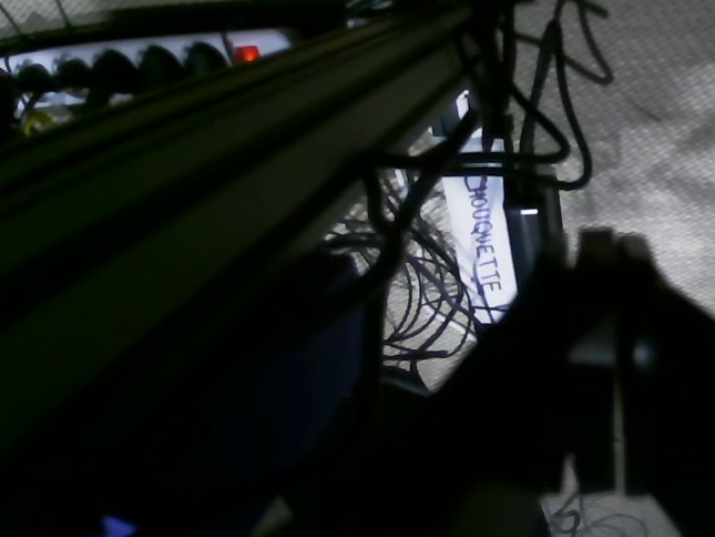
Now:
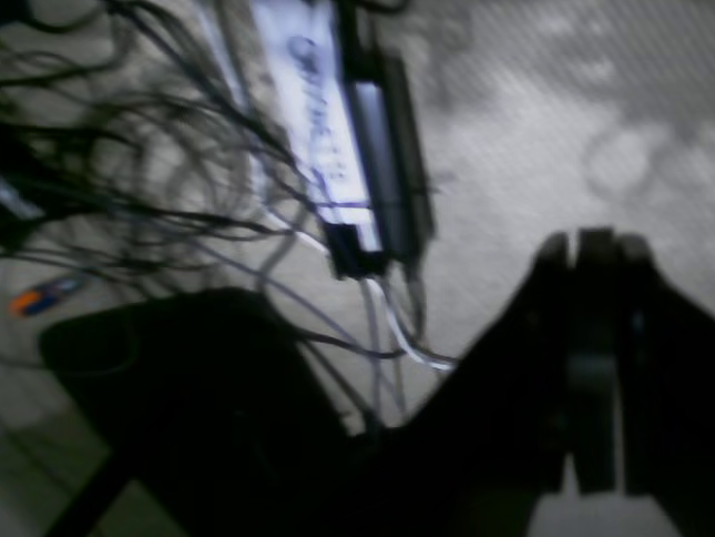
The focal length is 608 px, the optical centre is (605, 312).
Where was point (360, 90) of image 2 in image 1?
[521, 213]
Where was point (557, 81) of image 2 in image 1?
[698, 191]
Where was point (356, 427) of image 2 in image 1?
hidden
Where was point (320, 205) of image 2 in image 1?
[479, 308]
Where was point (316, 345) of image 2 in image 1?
hidden
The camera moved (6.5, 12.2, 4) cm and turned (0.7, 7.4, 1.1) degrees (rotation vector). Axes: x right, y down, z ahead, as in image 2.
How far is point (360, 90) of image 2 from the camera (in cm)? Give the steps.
Match in image 1: (521, 213)
Lens distortion: small
With the camera's turn undone = (521, 213) rotated by (-0.7, -7.4, -1.1) degrees = (437, 220)
Shift in y = 220 − 90 = 130 px
Pixels from centre = 220 − 312 = -92 px
Depth = (focal length × move down − pixels from centre × move ahead) ÷ shift = (608 × 12.2 − (-92) × 4) ÷ 130 = (7417.6 − (-368)) ÷ 130 = 7785.6 ÷ 130 = 59.9 cm
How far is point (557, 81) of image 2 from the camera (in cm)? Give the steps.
Match in image 1: (698, 191)
Lens distortion: small
With the camera's turn undone = (698, 191) rotated by (-0.7, -7.4, -1.1) degrees = (616, 199)
Shift in y = 199 − 81 = 118 px
Pixels from centre = 199 − 312 = -113 px
Depth = (focal length × move down − pixels from centre × move ahead) ÷ shift = (608 × 12.2 − (-113) × 4) ÷ 118 = (7417.6 − (-452)) ÷ 118 = 7869.6 ÷ 118 = 66.7 cm
